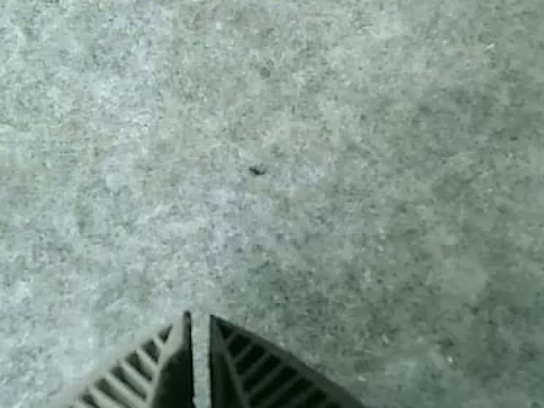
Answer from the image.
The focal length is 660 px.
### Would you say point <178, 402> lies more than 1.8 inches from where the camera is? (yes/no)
yes

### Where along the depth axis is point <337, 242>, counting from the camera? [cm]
15.4 centimeters

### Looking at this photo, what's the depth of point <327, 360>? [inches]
5.8 inches

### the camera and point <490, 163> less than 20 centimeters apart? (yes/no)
yes

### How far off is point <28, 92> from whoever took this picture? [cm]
17.8 centimeters

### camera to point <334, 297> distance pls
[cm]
15.1 centimeters

